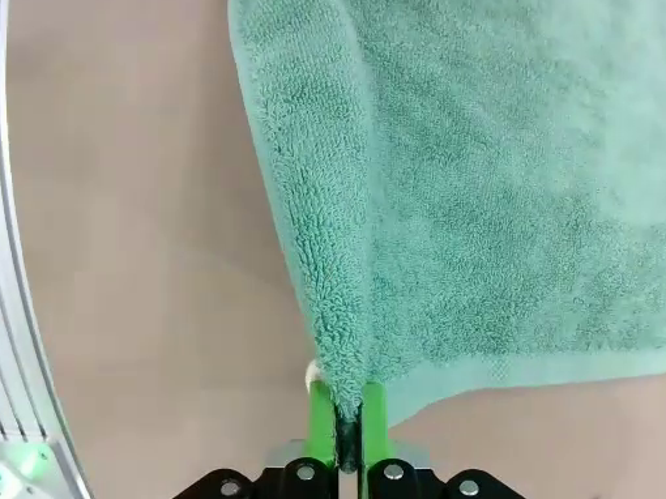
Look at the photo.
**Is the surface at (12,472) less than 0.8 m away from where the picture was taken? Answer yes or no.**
yes

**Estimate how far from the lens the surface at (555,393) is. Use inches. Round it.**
~10 in

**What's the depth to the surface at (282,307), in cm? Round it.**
~24 cm

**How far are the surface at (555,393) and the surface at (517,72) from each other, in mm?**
~191 mm

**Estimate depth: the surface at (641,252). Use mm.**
~218 mm

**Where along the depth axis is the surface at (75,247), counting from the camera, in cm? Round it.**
~23 cm

